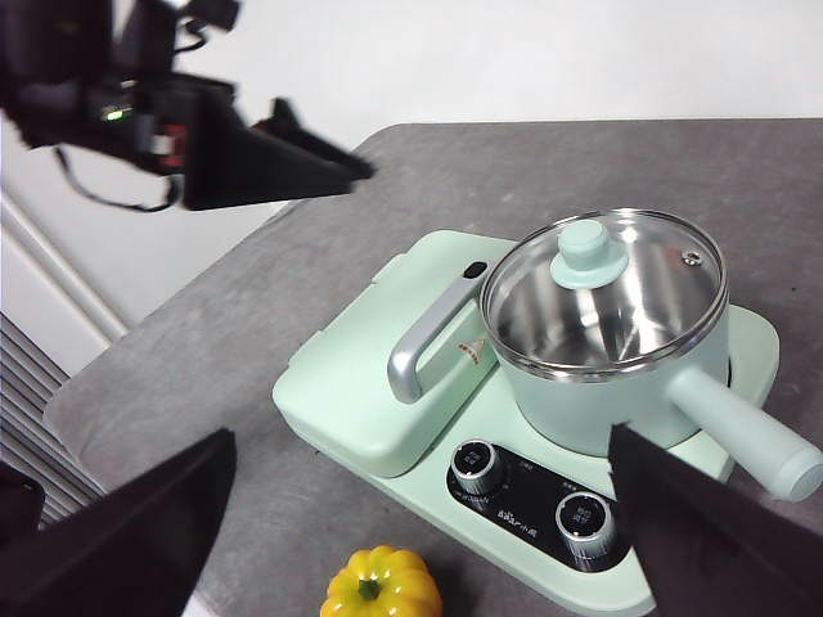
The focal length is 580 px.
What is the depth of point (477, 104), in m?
0.982
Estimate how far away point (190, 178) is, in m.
0.318
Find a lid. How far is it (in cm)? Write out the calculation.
Pixel: (610, 292)
Endpoints: (486, 325), (724, 263)
Apparent size = √((724 - 486)² + (325 - 263)²) = 246 px
Actual size ≈ 15.2 cm
Distance = focal length · actual size / apparent size = 580 · 15.2 / 246 = 35.8 cm
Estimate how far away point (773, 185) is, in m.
0.613
